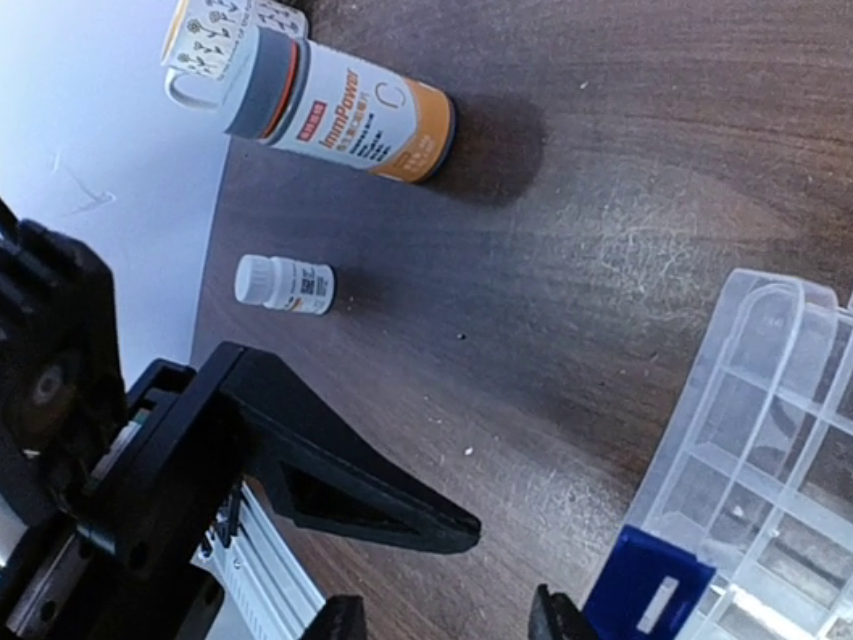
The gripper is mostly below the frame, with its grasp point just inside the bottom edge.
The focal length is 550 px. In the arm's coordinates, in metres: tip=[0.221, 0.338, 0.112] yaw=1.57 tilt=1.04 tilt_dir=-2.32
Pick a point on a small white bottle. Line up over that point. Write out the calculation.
Small white bottle: at (274, 282)
Where the gripper would land: (692, 537)
Error right in the picture ≈ -0.224 m
Error up in the picture ≈ 0.131 m
Picture right, in the arm's axes = (cos(yaw), sin(yaw)) = (cos(1.57), sin(1.57)) = (0.001, 1.000)
Picture up, in the arm's axes = (-sin(yaw), cos(yaw)) = (-1.000, 0.001)
Move = error right · picture right + error up · picture up = -0.224 · (0.001, 1.000) + 0.131 · (-1.000, 0.001) = (-0.131, -0.224) m
Goal = tip + move = (0.221, 0.338) + (-0.131, -0.224) = (0.090, 0.114) m
Distance to move = √((-0.131)² + (-0.224)²) = 0.259 m
Lined up before moving (within 0.02 m)? 0.259 ≥ 0.02, so no
